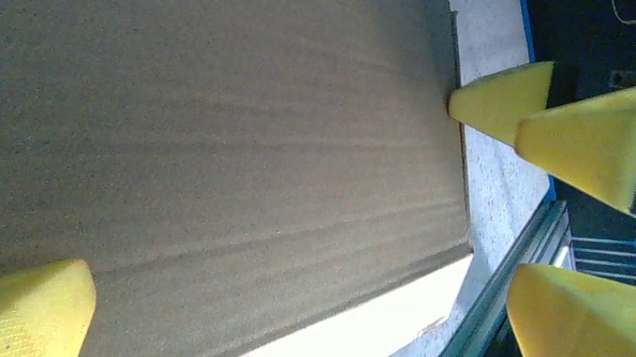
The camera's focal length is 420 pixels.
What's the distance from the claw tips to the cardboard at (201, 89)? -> 6.6 cm
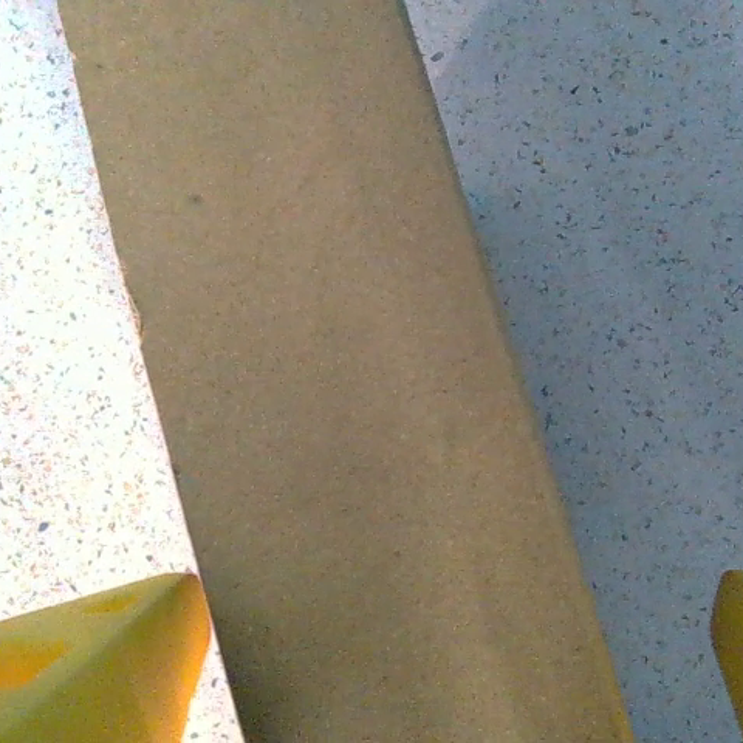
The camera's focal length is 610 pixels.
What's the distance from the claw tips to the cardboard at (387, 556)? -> 2.1 cm
